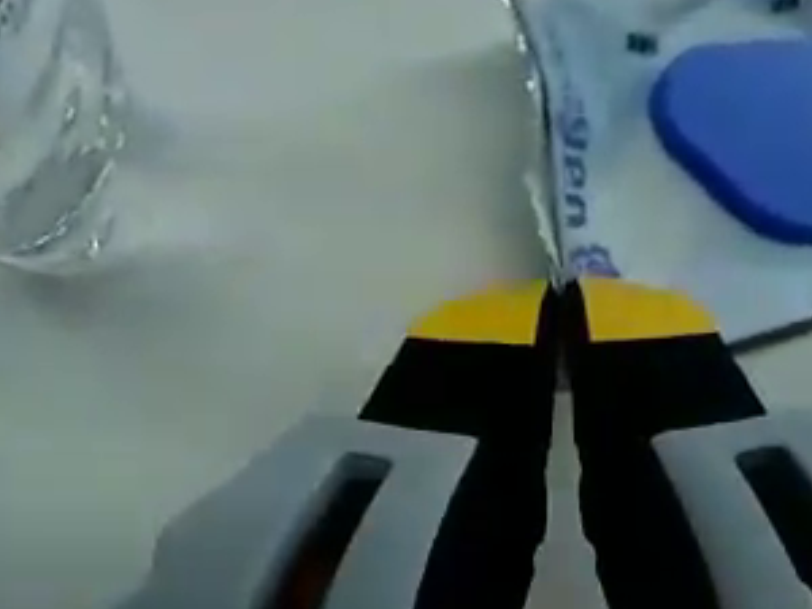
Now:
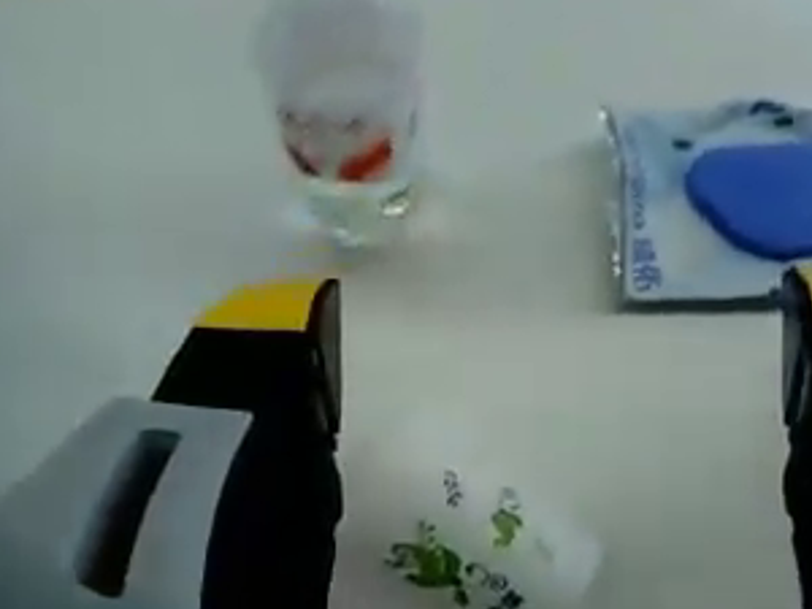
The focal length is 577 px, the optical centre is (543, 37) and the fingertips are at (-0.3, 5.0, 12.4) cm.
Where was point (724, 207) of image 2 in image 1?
[718, 154]
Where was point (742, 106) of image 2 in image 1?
out of view
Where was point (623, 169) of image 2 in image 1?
[545, 97]
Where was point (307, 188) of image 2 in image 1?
out of view
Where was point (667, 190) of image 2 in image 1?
[621, 129]
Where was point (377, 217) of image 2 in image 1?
[57, 232]
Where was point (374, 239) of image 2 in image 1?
[88, 260]
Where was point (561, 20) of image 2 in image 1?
out of view
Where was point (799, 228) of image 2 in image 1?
out of view
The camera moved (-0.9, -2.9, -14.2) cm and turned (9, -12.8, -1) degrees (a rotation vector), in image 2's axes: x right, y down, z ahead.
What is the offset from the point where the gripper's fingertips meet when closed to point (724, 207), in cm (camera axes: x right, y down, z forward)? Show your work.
Same point in image 1: (718, 154)
Lens distortion: significant, but it mostly cancels in the depth
With the camera's turn undone = (718, 154) rotated by (-9, 12.8, 1) degrees = (882, 275)
Disparity in x = 882 − 724 = 158 px
Pixels from centre = 882 − 543 = 339 px
Depth = (focal length × move right − pixels from centre × move ahead) ÷ disparity = (577 × (-0.9) − 339 × (-14.2)) ÷ 158 = (-519.3 − (-4813.8)) ÷ 158 = 4294.5 ÷ 158 = 27.2 cm
Right of the camera ≈ 9.1 cm
Down from the camera ≈ 8.5 cm
From the fingertips = (right, down, depth) − fingertips = (9.1, 8.5, 27.2) − (-0.3, 5.0, 12.4) = (9.4, 3.5, 14.8) cm
If I closed now, would that point be between the fingertips? no
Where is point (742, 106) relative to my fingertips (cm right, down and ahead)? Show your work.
Same point in image 1: out of view, so can't triangulate
Estimated depth ≈ 34.1 cm
Right of the camera ≈ 12.3 cm
Down from the camera ≈ 4.3 cm
From the fingertips = (right, down, depth) − fingertips = (12.3, 4.3, 34.1) − (-0.3, 5.0, 12.4) = (12.6, -0.7, 21.7) cm
If I closed now, would that point be between the fingertips? no
